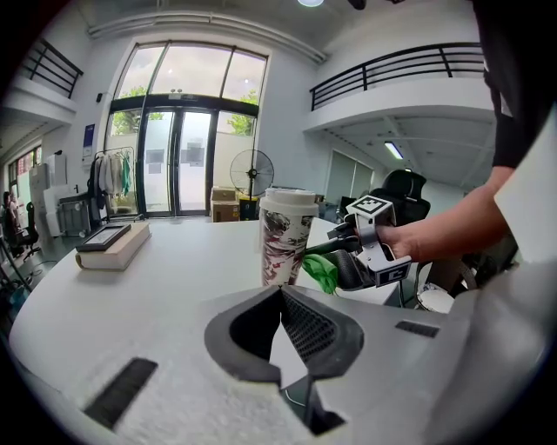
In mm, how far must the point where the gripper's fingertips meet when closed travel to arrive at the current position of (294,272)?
104

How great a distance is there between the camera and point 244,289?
0.24m

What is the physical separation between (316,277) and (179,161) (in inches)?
131.43

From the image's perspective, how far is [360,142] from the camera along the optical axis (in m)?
3.37

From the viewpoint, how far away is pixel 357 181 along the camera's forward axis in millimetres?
4521

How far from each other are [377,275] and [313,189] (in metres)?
3.81

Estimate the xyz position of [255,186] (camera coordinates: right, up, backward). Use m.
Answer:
(-0.478, 0.716, -2.625)

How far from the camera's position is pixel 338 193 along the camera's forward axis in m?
4.29

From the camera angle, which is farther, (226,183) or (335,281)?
(226,183)

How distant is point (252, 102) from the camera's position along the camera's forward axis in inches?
97.36

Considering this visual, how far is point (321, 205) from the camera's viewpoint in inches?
138.64

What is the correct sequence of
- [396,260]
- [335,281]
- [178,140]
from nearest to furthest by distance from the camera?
[396,260] → [335,281] → [178,140]

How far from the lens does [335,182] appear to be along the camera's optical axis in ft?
13.36

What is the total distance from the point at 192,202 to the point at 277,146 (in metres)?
2.37

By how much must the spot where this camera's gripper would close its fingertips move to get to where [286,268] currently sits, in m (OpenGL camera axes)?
(0.005, -0.022, -0.088)

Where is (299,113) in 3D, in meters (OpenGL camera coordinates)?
(0.538, 2.758, -2.772)

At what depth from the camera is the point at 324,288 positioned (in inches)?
7.77

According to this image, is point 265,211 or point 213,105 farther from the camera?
point 213,105

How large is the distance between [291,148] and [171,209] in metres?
3.21

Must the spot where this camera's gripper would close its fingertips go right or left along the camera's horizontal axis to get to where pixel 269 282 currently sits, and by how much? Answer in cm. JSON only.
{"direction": "left", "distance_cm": 2.4}

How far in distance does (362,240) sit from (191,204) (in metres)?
3.36

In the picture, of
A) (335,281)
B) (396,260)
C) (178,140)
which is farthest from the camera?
(178,140)

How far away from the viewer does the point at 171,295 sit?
0.601 feet

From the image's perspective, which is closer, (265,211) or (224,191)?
(265,211)

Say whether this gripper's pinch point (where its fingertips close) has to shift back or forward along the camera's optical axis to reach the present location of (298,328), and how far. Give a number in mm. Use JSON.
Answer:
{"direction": "back", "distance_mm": 31}

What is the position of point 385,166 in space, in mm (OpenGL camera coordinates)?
(4825, 2490, -4736)

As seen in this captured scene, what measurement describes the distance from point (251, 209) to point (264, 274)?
262.9 cm
